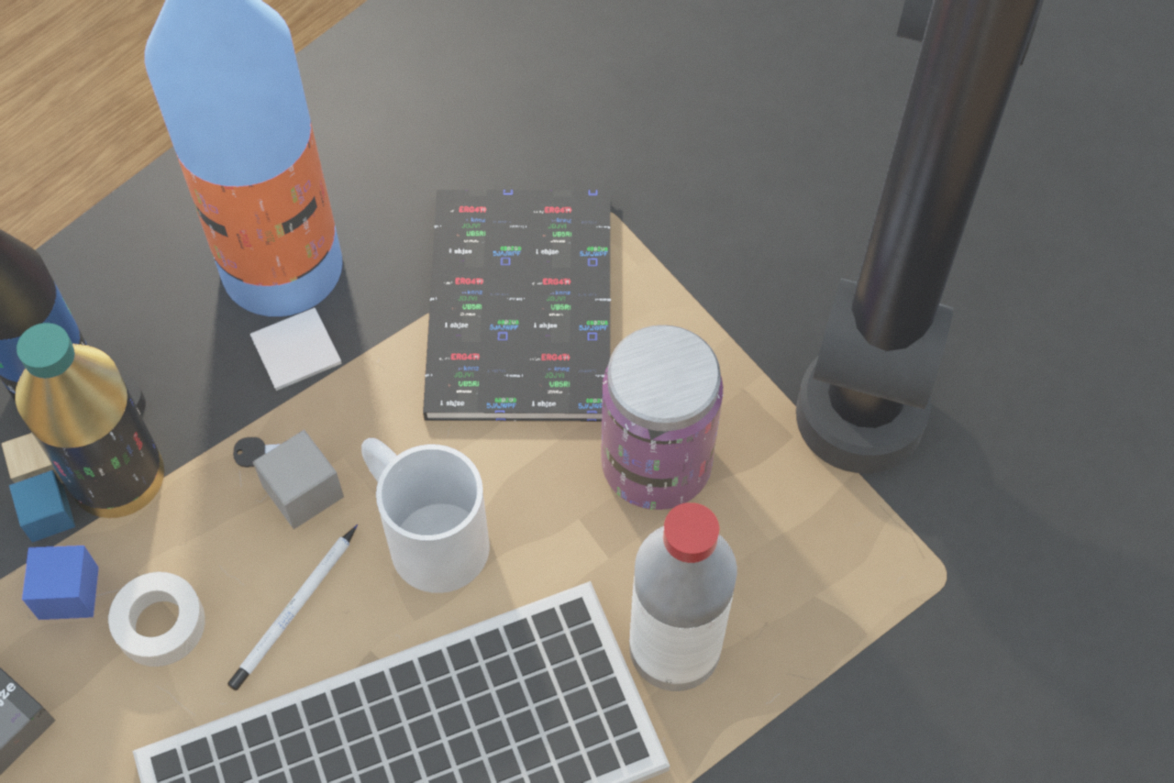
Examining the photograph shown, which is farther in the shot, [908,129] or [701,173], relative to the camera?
[701,173]

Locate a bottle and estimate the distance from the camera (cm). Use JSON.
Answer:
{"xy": [681, 600], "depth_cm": 89.7}

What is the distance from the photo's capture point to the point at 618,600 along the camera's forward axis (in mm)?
1046

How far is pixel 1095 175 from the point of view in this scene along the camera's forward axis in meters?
1.214

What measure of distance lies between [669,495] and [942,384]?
22.0 cm

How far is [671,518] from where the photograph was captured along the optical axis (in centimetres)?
87.2

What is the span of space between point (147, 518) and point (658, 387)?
0.360 metres

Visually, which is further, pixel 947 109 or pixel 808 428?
pixel 808 428

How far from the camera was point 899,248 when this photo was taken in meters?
0.925

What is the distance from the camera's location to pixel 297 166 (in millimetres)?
1032

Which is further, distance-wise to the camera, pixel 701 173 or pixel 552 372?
pixel 701 173

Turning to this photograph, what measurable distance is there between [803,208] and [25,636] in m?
0.620

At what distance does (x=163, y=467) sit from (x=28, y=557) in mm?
110

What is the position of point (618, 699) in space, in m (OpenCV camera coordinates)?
(0.020, 0.190, 0.996)

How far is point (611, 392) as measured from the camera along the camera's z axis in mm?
985

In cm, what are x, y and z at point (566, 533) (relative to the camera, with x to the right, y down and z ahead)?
(-1.4, 9.4, 106.9)

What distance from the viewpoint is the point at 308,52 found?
1.272 metres

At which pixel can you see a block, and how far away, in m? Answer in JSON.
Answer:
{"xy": [60, 582], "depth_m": 1.014}

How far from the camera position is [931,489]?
108.6cm
